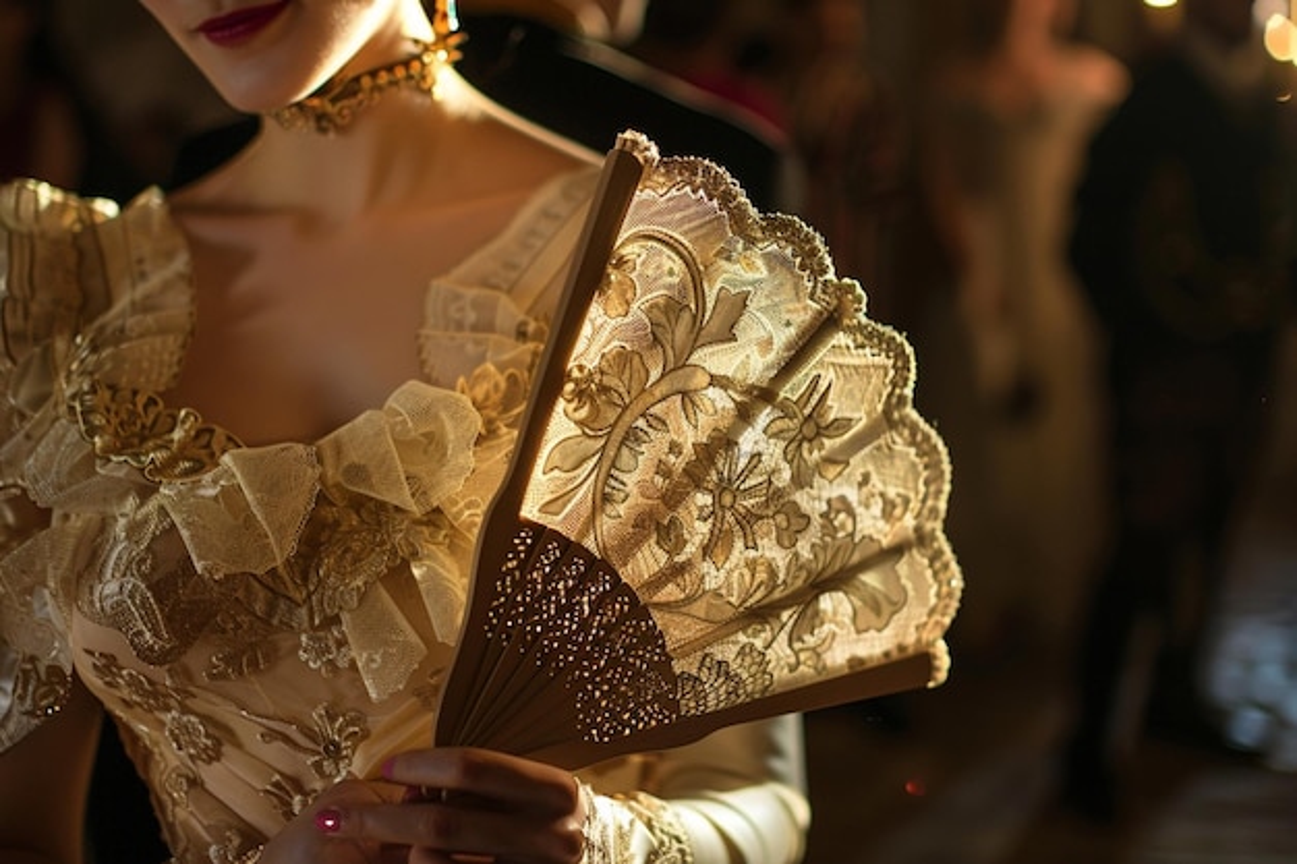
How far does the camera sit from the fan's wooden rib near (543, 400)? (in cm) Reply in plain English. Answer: The depth of the fan's wooden rib near (543, 400) is 97.8 centimetres.
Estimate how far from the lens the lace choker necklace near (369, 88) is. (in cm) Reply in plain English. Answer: From the viewpoint of this photo, the lace choker necklace near (369, 88) is 116.3 centimetres away.
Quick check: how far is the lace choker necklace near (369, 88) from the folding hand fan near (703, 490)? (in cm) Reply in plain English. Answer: The direct distance between the lace choker necklace near (369, 88) and the folding hand fan near (703, 490) works out to 29.6 centimetres.
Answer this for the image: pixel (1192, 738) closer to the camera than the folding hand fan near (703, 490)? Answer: nope
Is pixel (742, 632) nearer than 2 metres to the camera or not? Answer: yep
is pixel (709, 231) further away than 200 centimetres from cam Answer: nope
